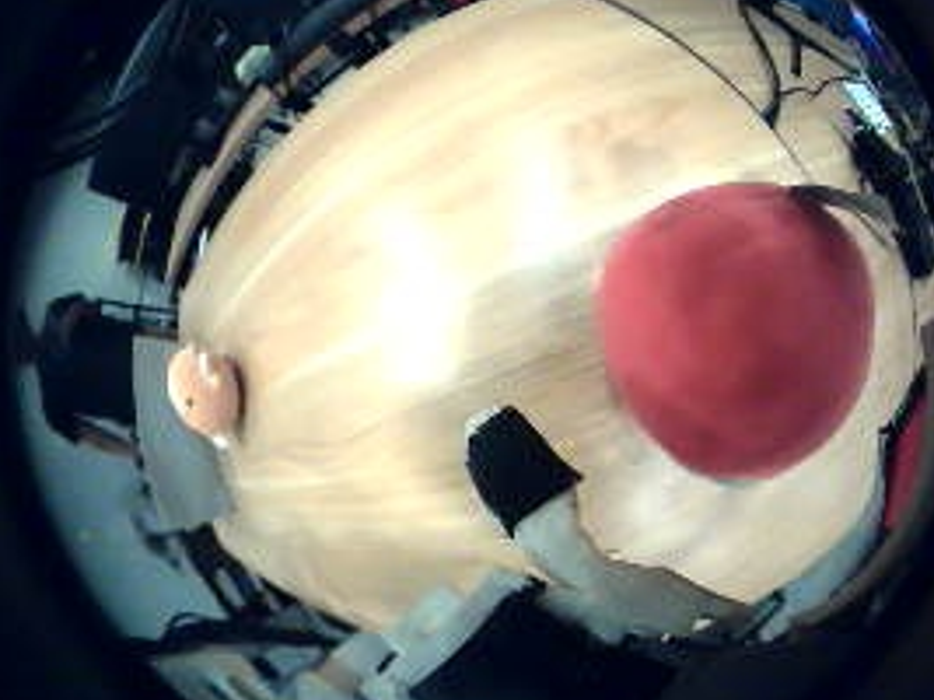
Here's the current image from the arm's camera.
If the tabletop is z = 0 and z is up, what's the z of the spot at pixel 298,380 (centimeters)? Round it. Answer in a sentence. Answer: Relative to the tabletop, the height of the spot at pixel 298,380 is 0 cm.
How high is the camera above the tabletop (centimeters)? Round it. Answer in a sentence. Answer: The lens's height over the tabletop is 15 cm.
